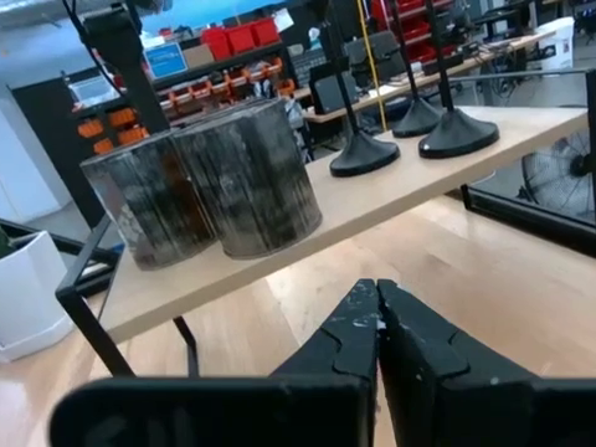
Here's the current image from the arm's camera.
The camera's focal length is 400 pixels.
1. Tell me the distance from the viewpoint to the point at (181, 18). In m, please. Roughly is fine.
around 3.32 metres
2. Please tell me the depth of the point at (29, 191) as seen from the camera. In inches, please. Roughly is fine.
around 173 inches
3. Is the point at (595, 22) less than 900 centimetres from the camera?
yes
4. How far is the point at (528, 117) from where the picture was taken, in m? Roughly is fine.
around 0.34 metres
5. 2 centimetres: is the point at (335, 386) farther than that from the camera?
yes
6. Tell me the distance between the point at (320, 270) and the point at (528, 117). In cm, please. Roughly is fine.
around 31 centimetres
